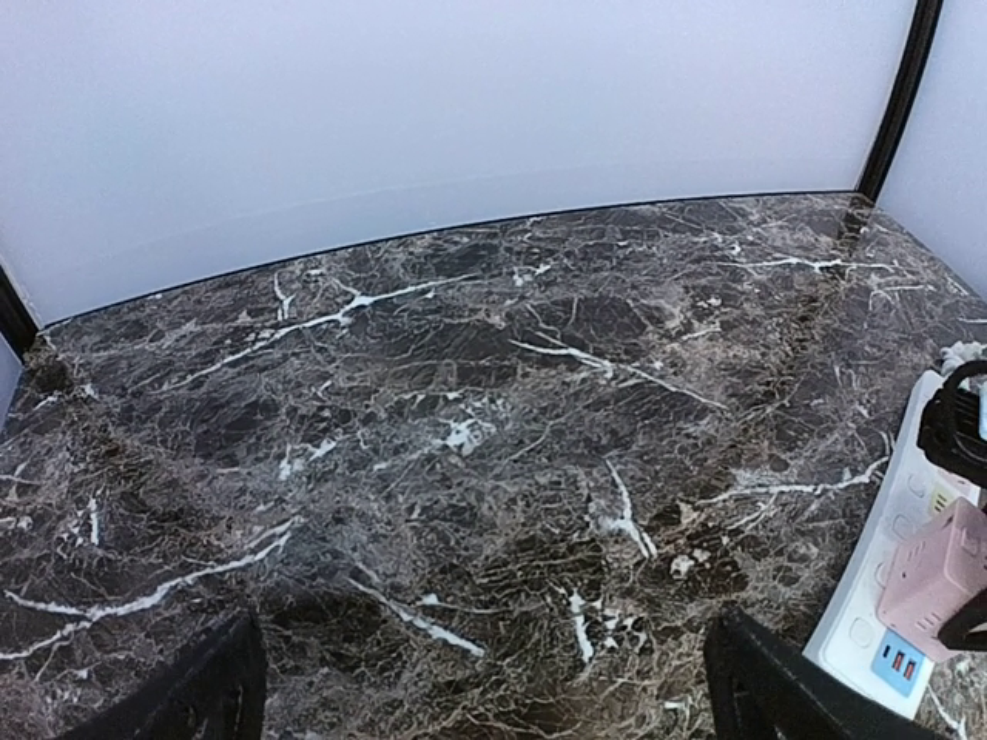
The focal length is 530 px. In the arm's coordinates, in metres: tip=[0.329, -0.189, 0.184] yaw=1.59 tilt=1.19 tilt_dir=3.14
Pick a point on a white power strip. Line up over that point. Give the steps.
White power strip: pixel (852, 646)
Where the gripper would land: (479, 733)
Offset right in the picture ≈ 0.196 m
Offset up in the picture ≈ 0.013 m
Picture right, in the arm's axes = (cos(yaw), sin(yaw)) = (cos(1.59), sin(1.59)) = (-0.019, 1.000)
Picture up, in the arm's axes = (-sin(yaw), cos(yaw)) = (-1.000, -0.019)
Move = offset right × picture right + offset up × picture up = 0.196 × (-0.019, 1.000) + 0.013 × (-1.000, -0.019) = (-0.017, 0.196) m
Goal = tip + move = (0.329, -0.189) + (-0.017, 0.196) = (0.312, 0.007) m
Length of the move = √((-0.017)² + 0.196²) = 0.197 m
Lined up to begin with (within 0.02 m)? 0.197 ≥ 0.02, so no
